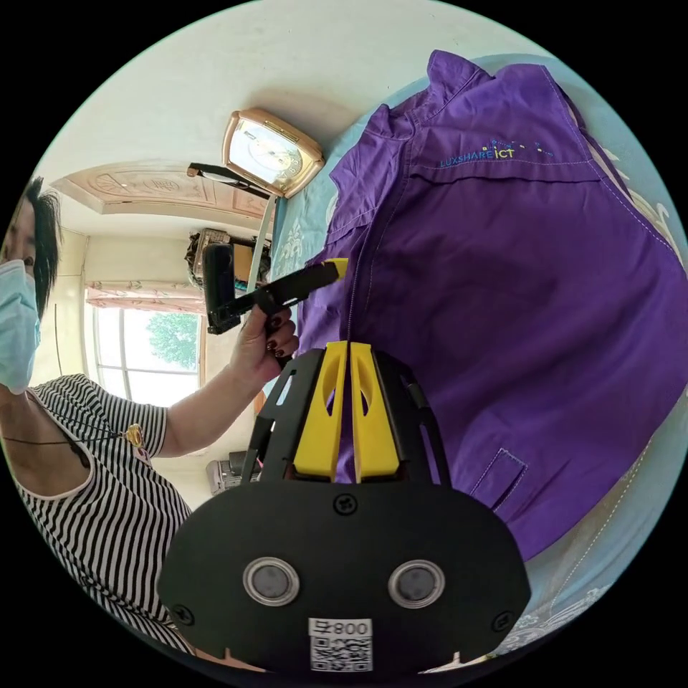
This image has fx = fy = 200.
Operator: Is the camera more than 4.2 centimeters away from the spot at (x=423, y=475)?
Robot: yes
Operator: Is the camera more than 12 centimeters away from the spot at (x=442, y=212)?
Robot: yes
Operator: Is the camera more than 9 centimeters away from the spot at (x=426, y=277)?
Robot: yes
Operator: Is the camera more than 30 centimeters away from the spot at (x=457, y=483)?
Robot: no
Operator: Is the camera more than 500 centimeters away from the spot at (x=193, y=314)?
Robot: no
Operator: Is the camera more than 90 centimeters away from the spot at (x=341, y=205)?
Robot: no
